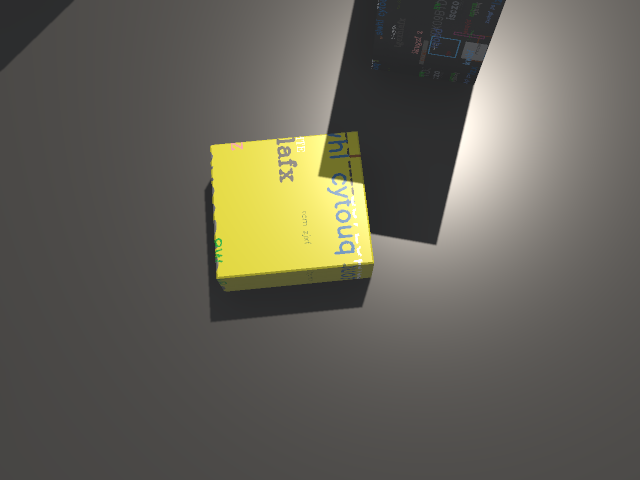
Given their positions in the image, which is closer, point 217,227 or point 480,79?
point 217,227

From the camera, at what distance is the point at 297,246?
0.332 meters

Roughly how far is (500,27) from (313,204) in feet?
0.539

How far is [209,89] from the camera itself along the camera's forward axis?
1.282 feet

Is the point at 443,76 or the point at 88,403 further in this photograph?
the point at 443,76

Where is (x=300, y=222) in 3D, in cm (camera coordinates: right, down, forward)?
(-1.0, -0.9, 33.6)

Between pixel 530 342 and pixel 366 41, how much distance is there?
0.632ft

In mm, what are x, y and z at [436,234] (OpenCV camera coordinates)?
(62, -3, 362)

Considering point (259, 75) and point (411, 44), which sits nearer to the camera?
point (411, 44)

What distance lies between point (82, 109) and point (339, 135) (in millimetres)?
151

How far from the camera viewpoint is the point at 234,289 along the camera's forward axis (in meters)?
0.351

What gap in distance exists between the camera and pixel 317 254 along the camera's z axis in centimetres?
33.1

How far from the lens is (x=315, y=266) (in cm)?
32.9

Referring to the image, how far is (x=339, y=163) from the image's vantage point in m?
0.345

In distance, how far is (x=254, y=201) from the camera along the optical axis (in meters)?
0.340

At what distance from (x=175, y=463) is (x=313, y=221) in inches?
5.27

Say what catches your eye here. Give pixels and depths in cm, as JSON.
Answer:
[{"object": "box", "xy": [290, 212], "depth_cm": 33.8}]

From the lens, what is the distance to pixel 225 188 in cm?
34.2
